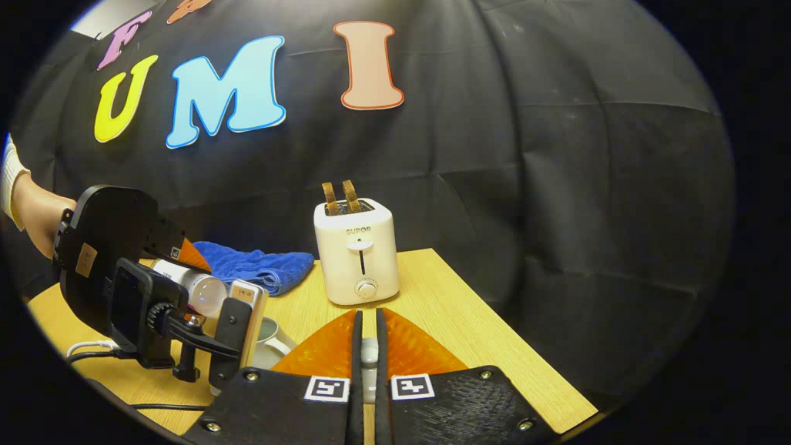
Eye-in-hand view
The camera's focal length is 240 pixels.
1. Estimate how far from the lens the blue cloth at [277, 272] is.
The depth is 42.1 centimetres.
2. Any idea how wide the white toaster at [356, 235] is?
Somewhere near 11.5 centimetres.
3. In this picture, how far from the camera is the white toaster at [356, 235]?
About 34.6 centimetres.
